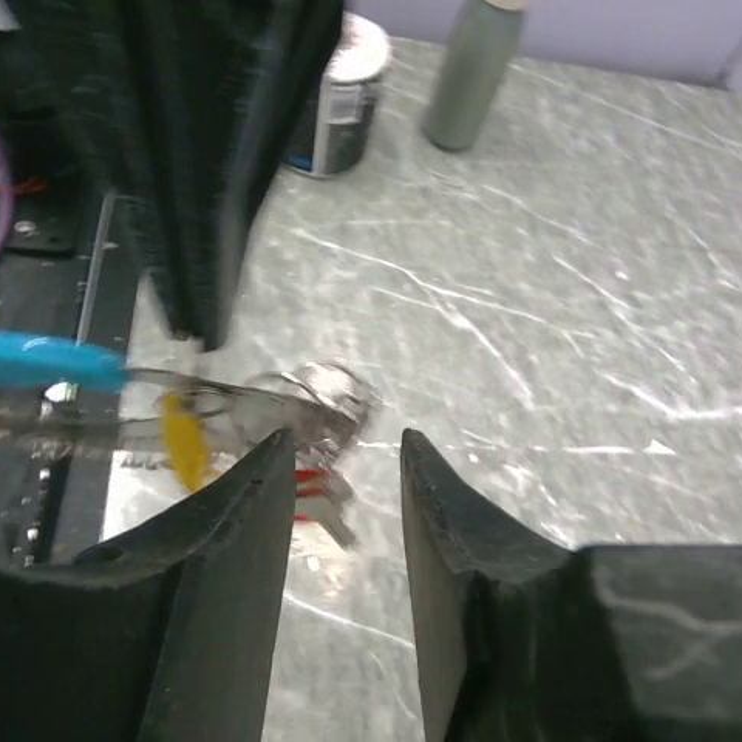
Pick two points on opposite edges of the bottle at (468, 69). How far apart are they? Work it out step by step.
True size: about 5.4 cm
Edge pixels: (444, 61), (500, 80)
Size in the image = sqrt((500 - 444)^2 + (80 - 61)^2) = 59 px
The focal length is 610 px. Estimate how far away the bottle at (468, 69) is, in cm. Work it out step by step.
Distance = focal length * true size / size in the image = 610 * 5.4 / 59 = 55.8 cm
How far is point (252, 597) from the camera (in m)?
0.099
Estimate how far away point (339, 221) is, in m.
0.544
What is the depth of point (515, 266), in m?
0.560
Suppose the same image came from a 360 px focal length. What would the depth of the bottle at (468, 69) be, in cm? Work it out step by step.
Distance = focal length * true size / size in the image = 360 * 5.4 / 59 = 32.9 cm
